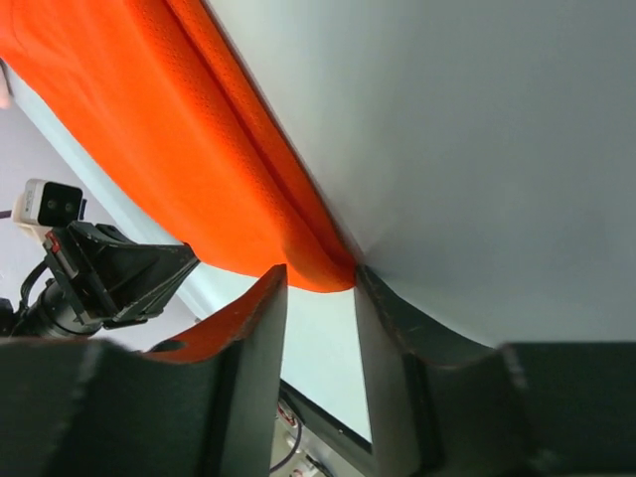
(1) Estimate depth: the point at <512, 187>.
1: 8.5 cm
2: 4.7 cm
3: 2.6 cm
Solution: 1
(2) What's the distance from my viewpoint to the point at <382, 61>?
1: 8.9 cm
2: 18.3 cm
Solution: 1
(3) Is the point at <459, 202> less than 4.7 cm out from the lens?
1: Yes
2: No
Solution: 2
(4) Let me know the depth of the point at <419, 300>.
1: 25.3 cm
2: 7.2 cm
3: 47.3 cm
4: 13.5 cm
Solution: 4
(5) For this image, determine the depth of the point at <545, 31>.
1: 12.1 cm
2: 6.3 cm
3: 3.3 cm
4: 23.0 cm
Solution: 2
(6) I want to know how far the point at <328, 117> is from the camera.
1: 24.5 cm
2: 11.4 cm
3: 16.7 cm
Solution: 2
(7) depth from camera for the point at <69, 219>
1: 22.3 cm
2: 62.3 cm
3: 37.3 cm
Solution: 3
